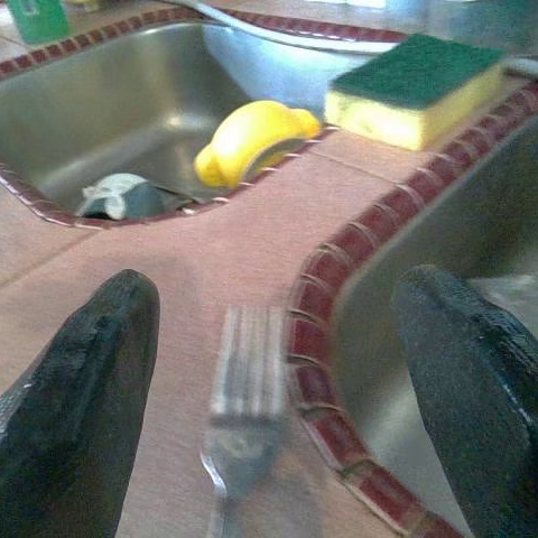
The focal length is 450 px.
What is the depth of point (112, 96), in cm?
56.8
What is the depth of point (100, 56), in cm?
53.8
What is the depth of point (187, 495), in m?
0.125
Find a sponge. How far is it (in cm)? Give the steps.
Position in the image: (416, 86)
Opposite edges: (348, 131), (490, 50)
Size in pixels = √((490 − 348)² + (131 − 50)²) = 163 px
True size ≈ 9.8 cm
Depth = focal length × true size / size in pixels = 450 × 9.8 / 163 = 27.1 cm
